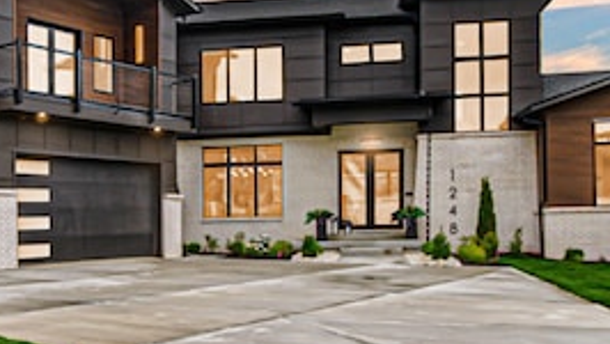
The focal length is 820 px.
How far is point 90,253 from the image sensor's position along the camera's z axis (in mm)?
19621

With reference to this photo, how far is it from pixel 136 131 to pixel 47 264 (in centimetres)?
473

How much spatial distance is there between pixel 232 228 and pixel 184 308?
14403mm

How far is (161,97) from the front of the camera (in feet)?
70.7

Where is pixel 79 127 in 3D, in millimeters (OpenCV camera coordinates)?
(-5363, -1053, 18962)

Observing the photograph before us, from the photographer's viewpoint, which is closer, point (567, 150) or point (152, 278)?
point (152, 278)

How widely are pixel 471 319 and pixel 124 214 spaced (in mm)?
12651

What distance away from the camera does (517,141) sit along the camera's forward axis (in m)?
24.4

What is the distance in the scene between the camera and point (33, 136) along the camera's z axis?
17.5 metres

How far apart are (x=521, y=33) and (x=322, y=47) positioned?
5449mm

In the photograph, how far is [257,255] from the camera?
23.0 m

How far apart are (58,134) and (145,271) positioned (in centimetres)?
391

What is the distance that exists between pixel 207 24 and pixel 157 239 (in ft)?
22.3

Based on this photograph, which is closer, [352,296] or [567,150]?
[352,296]

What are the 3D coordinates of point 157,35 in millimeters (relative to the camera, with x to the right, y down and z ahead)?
(-3901, -3613, 21317)

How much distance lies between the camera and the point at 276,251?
2274 cm

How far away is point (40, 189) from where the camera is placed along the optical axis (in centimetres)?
1796

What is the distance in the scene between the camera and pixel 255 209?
82.9 ft

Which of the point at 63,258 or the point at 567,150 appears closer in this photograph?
the point at 63,258

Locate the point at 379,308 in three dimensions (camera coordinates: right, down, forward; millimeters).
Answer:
(904, 1760, 11171)

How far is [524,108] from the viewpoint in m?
24.2

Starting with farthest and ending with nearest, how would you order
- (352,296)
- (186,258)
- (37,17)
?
(186,258), (37,17), (352,296)

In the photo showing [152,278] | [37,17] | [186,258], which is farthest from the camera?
[186,258]
